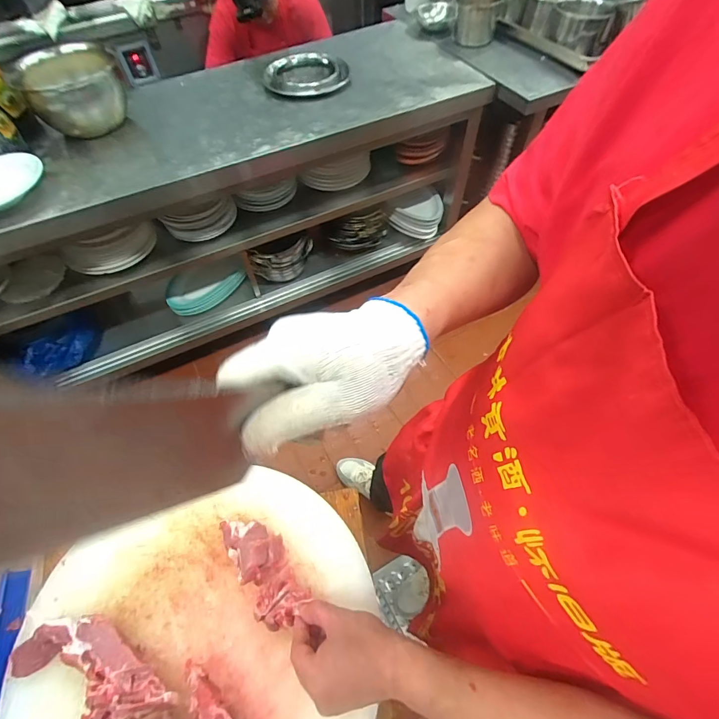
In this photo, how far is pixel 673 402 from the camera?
6.54 inches

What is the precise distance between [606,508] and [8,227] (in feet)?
4.387

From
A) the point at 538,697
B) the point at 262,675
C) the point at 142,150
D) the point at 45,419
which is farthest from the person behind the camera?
the point at 45,419

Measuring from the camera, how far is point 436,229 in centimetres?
166.2

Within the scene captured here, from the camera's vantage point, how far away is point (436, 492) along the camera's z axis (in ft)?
1.302

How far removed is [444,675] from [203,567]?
1.020 ft

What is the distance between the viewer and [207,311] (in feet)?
5.013

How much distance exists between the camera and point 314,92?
4.031ft

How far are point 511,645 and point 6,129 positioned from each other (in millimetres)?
1673

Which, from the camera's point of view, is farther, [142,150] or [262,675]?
[142,150]

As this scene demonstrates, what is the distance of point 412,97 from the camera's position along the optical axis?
121.0cm

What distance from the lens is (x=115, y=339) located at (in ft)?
4.880

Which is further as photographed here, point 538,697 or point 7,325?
point 7,325

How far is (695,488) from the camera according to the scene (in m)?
0.162

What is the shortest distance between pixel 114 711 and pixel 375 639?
279 mm

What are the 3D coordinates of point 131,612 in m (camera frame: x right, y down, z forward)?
(-0.274, 0.303, 0.468)

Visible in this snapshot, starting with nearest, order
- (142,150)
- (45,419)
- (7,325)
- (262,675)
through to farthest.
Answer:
(262,675)
(142,150)
(7,325)
(45,419)

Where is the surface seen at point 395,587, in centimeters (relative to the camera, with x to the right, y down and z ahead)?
(10.7, 69.3, 119.6)

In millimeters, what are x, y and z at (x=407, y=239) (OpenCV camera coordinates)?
(203, -509, 1691)

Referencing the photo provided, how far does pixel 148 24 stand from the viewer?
1.975 m

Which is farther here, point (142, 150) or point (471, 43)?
point (471, 43)

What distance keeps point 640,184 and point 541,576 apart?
24.3cm

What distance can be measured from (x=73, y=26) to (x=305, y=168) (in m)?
1.796
